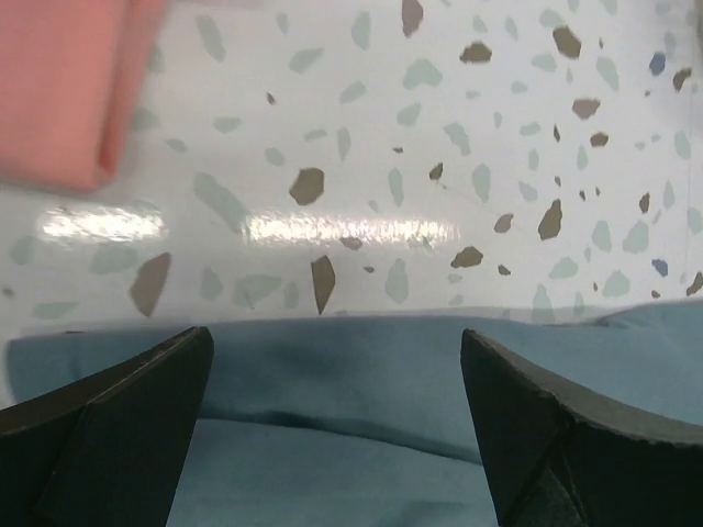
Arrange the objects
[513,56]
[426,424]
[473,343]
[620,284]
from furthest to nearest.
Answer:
[620,284], [513,56], [426,424], [473,343]

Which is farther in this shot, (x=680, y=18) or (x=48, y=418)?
(x=680, y=18)

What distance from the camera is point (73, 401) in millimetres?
83

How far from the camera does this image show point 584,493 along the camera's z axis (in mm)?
70

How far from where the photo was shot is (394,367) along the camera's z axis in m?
0.204

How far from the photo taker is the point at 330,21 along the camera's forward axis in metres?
0.197

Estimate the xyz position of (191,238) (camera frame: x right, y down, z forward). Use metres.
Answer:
(-0.071, -0.012, 0.182)

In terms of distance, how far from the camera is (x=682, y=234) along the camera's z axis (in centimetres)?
27.5

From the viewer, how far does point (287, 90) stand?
0.193 meters

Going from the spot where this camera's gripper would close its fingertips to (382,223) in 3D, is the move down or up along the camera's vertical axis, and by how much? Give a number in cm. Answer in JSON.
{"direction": "up", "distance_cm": 4.6}

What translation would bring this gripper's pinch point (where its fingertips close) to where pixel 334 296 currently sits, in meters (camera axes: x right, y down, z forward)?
(-0.003, -0.010, 0.055)

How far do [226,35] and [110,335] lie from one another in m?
0.135

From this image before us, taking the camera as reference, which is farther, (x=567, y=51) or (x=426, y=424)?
(x=567, y=51)

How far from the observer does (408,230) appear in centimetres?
21.4

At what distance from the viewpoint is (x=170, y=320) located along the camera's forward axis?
181 millimetres

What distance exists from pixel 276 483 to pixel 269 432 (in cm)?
2.2

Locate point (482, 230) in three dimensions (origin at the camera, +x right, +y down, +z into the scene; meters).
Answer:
(0.066, -0.020, 0.227)

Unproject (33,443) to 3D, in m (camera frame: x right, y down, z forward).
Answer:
(-0.050, 0.027, 0.066)

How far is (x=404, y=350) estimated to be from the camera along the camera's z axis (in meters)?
0.207

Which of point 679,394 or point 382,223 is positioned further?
point 679,394

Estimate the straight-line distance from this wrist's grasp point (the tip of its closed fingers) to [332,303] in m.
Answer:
0.055

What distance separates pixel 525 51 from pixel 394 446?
218mm

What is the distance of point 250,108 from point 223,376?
117 millimetres

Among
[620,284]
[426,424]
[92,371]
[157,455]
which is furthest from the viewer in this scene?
[620,284]

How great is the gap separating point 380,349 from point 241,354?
0.210ft

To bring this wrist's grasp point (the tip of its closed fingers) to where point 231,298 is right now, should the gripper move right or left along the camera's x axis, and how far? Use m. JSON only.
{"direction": "left", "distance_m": 0.048}

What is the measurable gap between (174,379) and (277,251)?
3.43 inches
